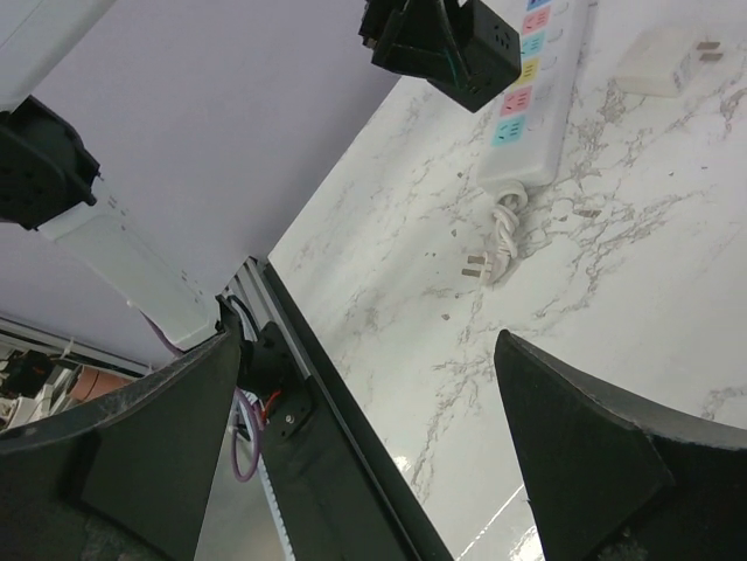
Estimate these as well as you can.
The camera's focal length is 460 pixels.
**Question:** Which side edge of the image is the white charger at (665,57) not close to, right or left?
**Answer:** Left.

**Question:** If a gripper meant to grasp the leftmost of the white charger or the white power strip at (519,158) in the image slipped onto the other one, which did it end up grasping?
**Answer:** The white charger.

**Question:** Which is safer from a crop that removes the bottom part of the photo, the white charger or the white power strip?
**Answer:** The white charger.

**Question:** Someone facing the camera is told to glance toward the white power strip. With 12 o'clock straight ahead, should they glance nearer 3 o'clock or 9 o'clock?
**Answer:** 9 o'clock.

